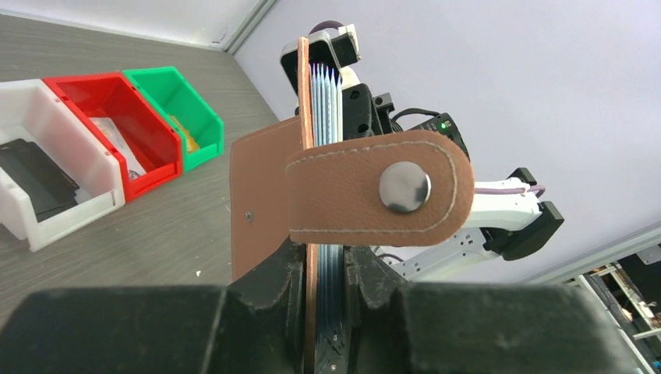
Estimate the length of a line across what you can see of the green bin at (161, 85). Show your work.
True size ≈ 18.2 cm
Edges: (154, 68), (210, 158)
Size in pixels = √((210 - 154)² + (158 - 68)²) = 106 px
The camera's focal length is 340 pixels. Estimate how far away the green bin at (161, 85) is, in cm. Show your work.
Depth = focal length × true size / size in pixels = 340 × 18.2 / 106 = 58.4 cm
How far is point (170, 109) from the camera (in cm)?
65.6
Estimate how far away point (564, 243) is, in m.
0.80
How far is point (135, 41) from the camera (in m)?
0.71
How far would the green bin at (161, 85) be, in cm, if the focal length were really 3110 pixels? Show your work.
Depth = focal length × true size / size in pixels = 3110 × 18.2 / 106 = 534.0 cm
